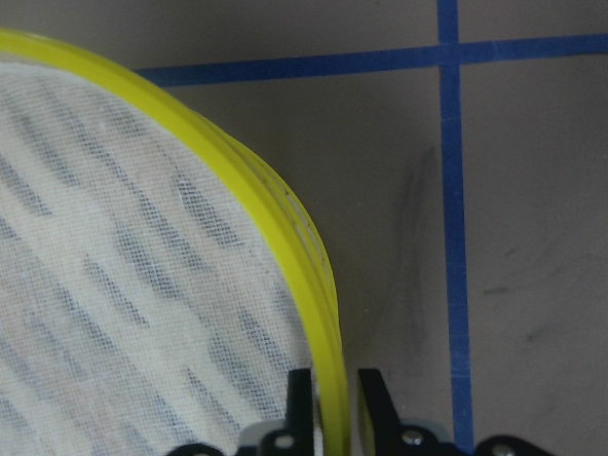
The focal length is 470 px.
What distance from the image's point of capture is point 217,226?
15.7 cm

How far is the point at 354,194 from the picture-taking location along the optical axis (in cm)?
23.9

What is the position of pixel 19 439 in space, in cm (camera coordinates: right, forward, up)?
(-9.9, 16.5, -7.4)

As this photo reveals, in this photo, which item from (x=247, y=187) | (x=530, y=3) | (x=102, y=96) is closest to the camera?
(x=247, y=187)

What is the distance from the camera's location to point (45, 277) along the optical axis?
0.164m

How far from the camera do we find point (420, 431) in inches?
4.52

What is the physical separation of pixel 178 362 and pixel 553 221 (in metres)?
0.189

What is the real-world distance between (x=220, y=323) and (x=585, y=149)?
19.5 centimetres

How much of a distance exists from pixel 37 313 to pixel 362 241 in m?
0.146

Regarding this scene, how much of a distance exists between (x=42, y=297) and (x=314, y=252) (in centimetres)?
10.0

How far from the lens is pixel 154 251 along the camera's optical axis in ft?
0.529

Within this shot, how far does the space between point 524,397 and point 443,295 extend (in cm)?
6.7

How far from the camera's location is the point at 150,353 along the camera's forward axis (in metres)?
0.164

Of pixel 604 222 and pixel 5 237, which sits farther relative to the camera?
pixel 604 222

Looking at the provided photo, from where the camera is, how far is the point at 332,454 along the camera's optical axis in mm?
128

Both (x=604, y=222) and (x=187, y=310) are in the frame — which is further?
(x=604, y=222)

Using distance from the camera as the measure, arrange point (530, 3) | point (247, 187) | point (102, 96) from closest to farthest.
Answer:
point (247, 187) < point (102, 96) < point (530, 3)

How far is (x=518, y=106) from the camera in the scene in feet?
0.764

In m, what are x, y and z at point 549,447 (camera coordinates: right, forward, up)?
(0.126, 0.245, -0.113)

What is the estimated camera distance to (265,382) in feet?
0.517

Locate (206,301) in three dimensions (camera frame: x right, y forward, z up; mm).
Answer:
(-33, 161, -25)

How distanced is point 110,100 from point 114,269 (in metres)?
0.057
